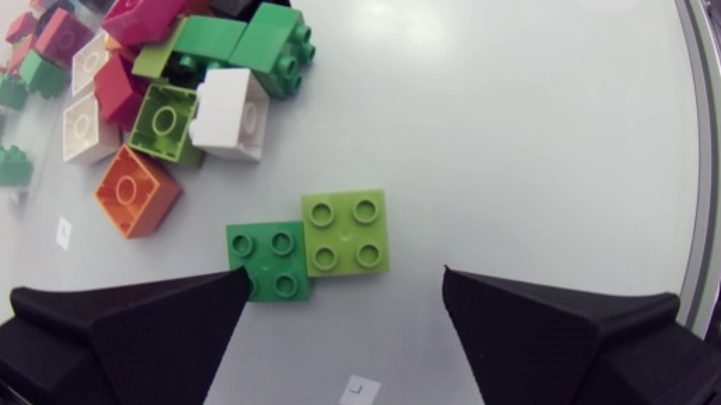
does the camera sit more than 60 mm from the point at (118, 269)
Yes.
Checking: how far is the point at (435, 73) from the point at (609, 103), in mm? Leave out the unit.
116
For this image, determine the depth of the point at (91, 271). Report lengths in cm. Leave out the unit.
13.4
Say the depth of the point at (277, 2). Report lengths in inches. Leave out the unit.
5.1
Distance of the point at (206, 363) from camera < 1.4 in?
No.
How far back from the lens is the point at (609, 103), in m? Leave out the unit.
0.142
